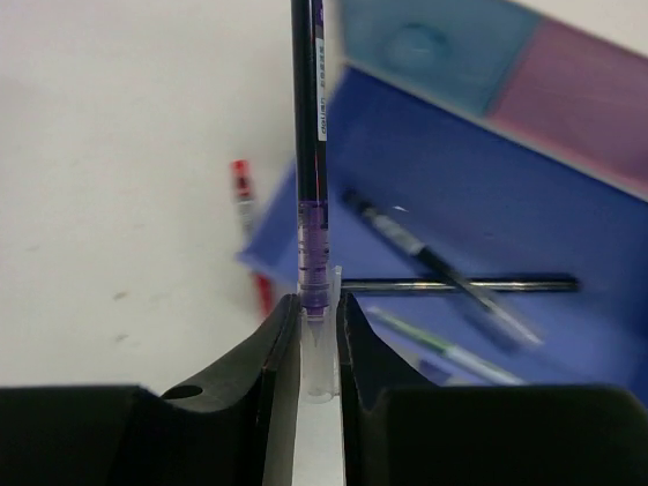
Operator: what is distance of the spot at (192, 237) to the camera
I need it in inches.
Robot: approximately 11.6 inches
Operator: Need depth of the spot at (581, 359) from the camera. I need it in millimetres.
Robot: approximately 260 millimetres
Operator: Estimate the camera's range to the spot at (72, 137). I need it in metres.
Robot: approximately 0.314 metres
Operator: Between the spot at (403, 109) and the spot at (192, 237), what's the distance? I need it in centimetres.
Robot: approximately 15.9 centimetres
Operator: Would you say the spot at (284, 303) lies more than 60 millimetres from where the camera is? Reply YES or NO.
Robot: YES
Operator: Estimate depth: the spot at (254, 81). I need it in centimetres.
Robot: approximately 31.0 centimetres
